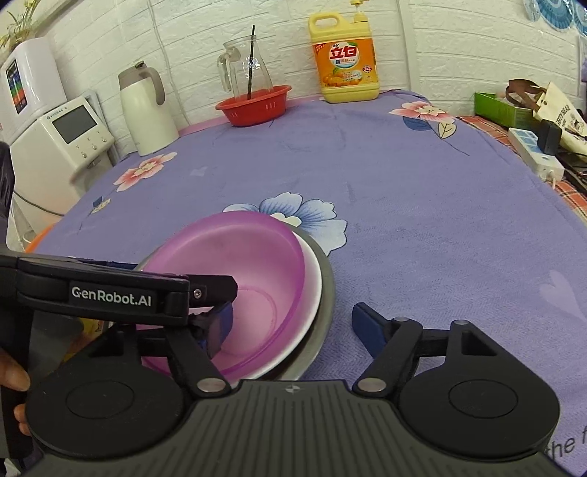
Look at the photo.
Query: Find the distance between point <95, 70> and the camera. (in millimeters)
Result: Estimated at 571 millimeters.
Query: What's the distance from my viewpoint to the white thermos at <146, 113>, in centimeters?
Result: It's 57.6 centimeters away.
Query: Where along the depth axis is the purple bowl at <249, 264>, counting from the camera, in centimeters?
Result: I'd say 14.9 centimeters.
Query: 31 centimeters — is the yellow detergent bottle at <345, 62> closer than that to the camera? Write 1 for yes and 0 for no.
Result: 0
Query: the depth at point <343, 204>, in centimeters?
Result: Depth: 25.1 centimeters.
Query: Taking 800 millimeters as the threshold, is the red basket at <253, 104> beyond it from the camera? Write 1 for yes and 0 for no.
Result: 0
